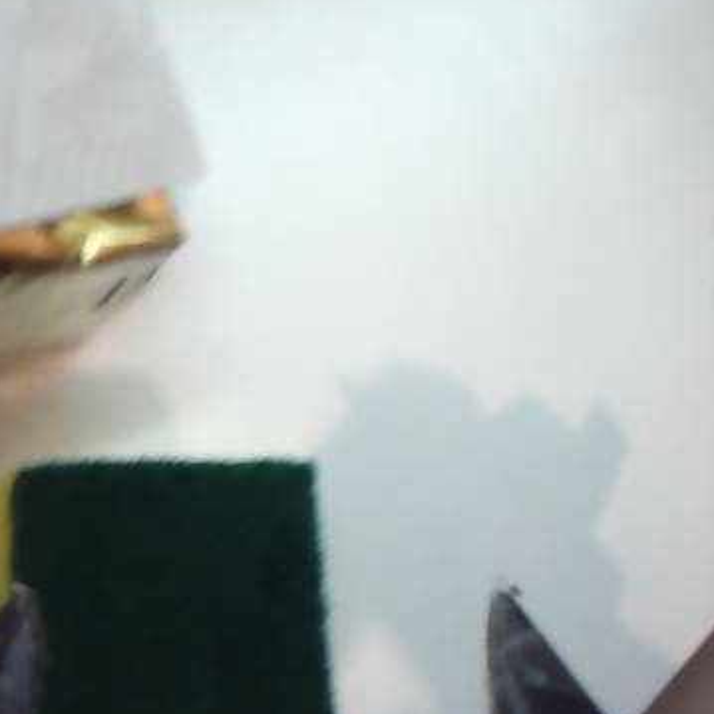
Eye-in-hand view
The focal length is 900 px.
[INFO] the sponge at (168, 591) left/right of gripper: Left
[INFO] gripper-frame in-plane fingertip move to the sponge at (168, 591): Left 2.7 cm; down 6.4 cm
